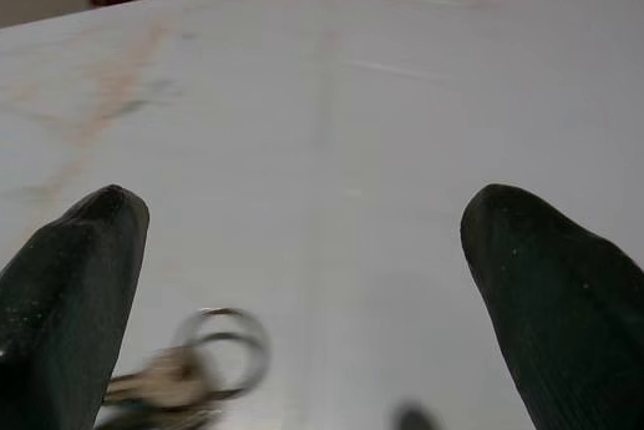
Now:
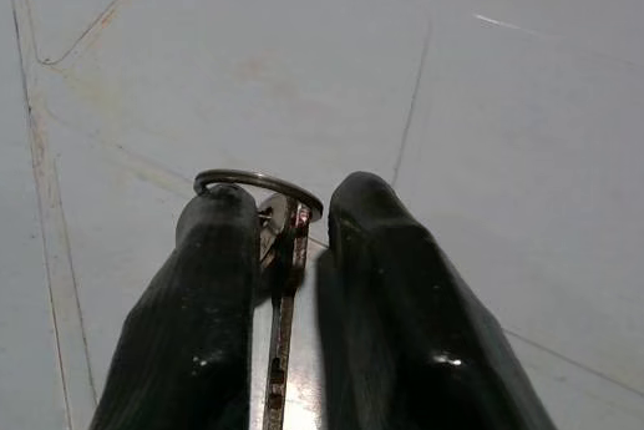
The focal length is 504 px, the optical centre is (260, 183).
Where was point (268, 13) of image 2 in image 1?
[177, 209]
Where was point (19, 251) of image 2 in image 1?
out of view
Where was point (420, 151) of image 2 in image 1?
[315, 330]
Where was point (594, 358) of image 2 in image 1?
out of view
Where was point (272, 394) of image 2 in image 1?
out of view
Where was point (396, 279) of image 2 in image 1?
on the gripper
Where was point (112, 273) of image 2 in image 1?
out of view
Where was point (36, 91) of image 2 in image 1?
out of view
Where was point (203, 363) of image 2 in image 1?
on the gripper
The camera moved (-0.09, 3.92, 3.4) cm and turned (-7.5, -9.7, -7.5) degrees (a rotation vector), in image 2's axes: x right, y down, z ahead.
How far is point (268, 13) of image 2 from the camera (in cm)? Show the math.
Same point in image 1: (177, 209)
Lens distortion: small
With the camera's turn undone = (177, 209) rotated by (7.5, 9.7, 7.5) degrees = (264, 138)
Parallax in y = 138 - 13 = 125 px
Pixels from centre = 138 - 183 = -45 px
Depth = (focal length × move down - pixels from centre × move ahead) / parallax = (504 × 3.92 - (-45) × 3.4) / 125 = (1975.68 - (-153)) / 125 = 2128.68 / 125 = 17.0 cm
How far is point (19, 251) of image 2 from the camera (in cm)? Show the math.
Same point in image 1: out of view, so can't triangulate
Estimated depth ≈ 11.2 cm
